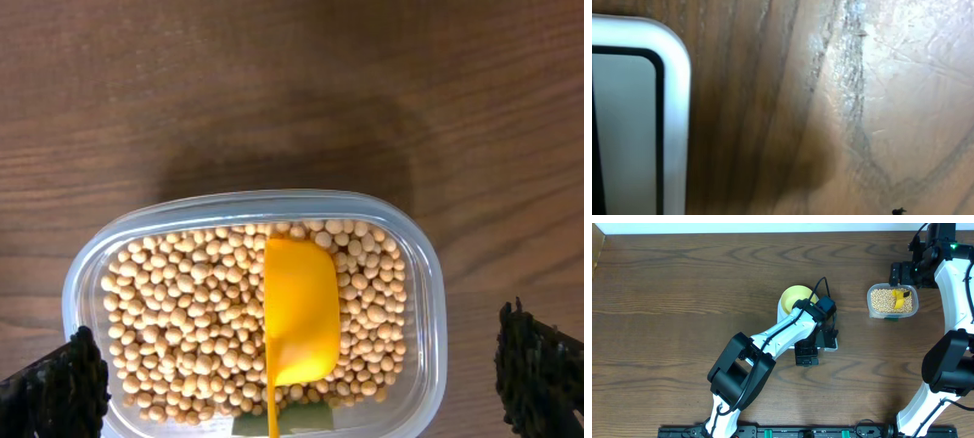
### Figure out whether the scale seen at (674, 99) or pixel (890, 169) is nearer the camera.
The scale seen at (674, 99).

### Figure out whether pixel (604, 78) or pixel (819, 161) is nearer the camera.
Pixel (604, 78).

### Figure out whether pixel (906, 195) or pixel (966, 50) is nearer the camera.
Pixel (966, 50).

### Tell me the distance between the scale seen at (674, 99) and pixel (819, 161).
Roughly 61 millimetres.

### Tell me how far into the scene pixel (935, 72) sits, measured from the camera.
Roughly 113 millimetres.

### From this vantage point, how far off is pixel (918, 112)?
Roughly 118 millimetres.

